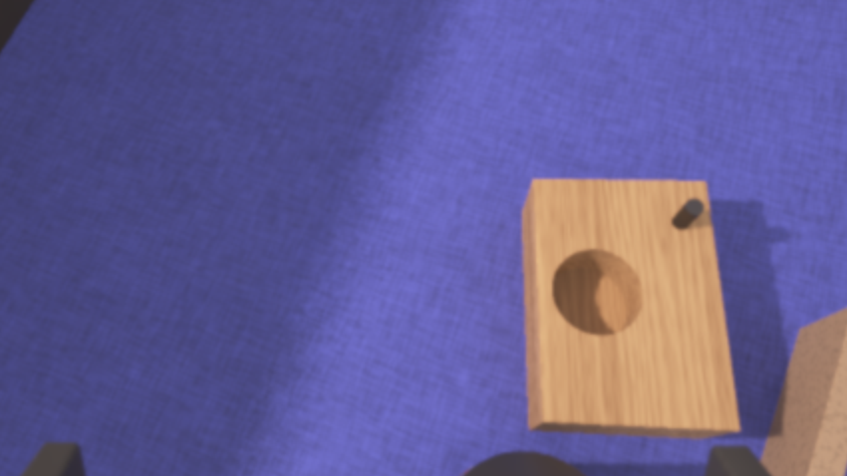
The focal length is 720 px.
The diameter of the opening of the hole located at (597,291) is 0.045 metres.
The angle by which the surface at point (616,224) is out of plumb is 90°.
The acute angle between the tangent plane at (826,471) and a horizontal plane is 0°.
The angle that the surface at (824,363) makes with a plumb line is 0°.
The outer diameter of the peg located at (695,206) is 0.009 metres.
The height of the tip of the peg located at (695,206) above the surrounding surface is 0.022 metres.
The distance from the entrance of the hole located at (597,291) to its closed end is 0.033 metres.
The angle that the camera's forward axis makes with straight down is 19°.
